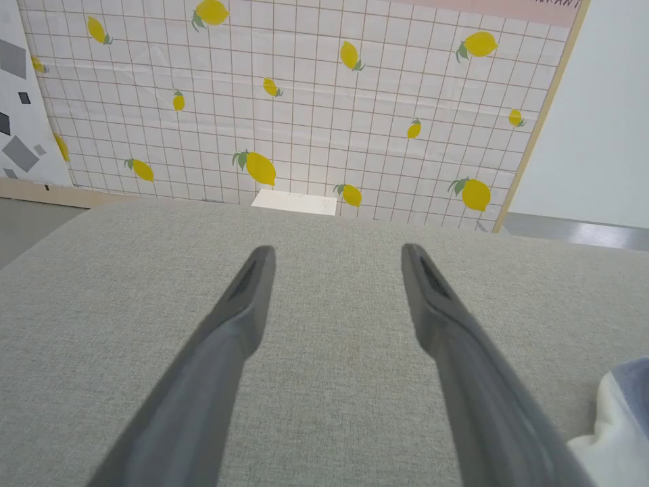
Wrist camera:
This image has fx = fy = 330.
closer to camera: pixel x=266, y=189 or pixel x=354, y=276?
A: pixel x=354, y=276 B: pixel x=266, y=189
A
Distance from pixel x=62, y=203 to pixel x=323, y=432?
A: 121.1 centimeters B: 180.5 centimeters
A
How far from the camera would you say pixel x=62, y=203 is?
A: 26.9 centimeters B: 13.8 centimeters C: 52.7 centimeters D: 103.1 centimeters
D
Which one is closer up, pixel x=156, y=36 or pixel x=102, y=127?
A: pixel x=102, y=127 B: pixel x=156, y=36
B
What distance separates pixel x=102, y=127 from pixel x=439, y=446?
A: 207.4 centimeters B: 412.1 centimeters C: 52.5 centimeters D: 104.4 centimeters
D
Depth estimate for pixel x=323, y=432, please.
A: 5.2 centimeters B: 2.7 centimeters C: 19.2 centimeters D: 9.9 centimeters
C
